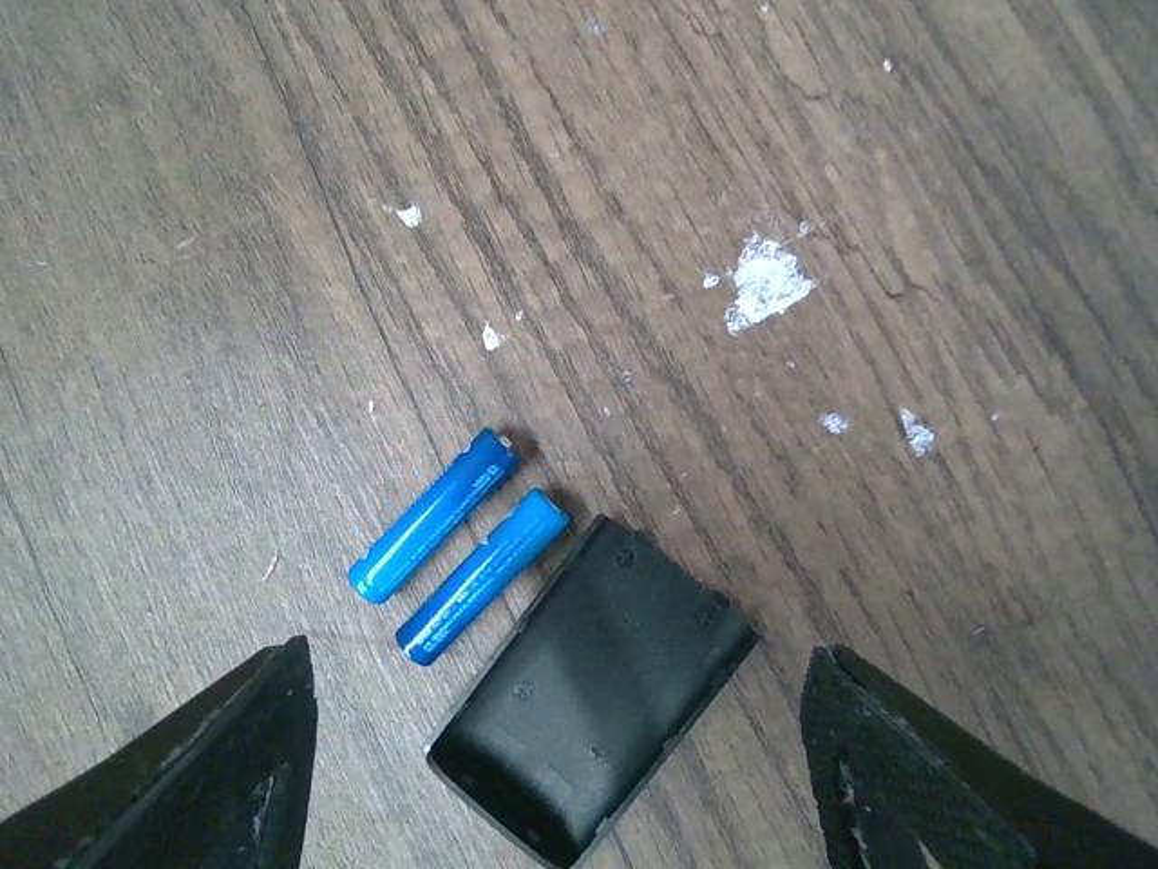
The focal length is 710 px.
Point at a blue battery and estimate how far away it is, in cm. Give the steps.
Location: (489, 460)
Edge pixels: (358, 592), (508, 440)
Span in the image = √((508 − 358)² + (592 − 440)²) = 214 px
Physical span ≈ 4.4 cm
Depth = focal length × physical span ÷ span in the image = 710 × 4.4 ÷ 214 = 14.6 cm
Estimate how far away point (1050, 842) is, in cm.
5.2
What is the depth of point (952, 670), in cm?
14.2
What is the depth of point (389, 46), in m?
0.157
